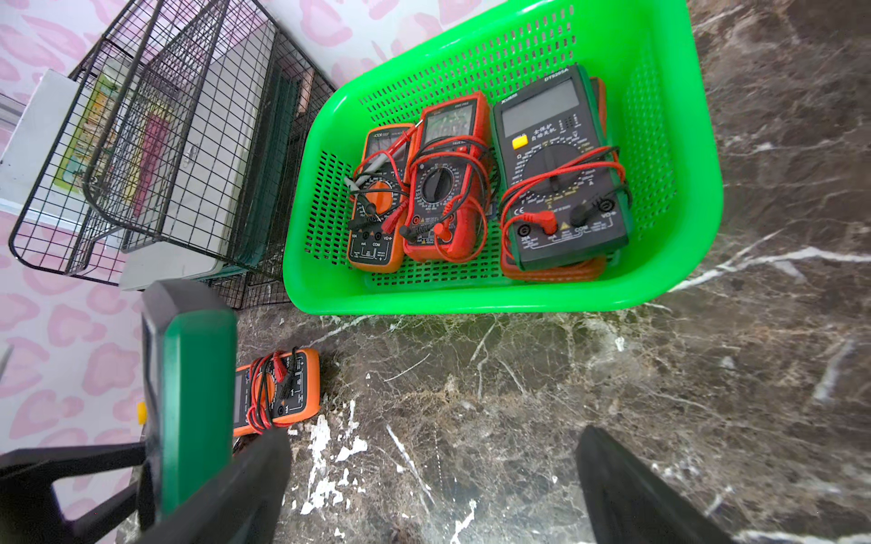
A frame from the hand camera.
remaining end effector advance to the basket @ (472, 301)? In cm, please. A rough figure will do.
about 13 cm
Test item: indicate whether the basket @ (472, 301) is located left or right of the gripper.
right
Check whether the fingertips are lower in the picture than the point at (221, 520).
no
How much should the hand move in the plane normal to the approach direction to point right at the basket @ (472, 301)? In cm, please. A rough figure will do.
right: 3 cm and down: 3 cm
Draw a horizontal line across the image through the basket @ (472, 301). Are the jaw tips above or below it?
below
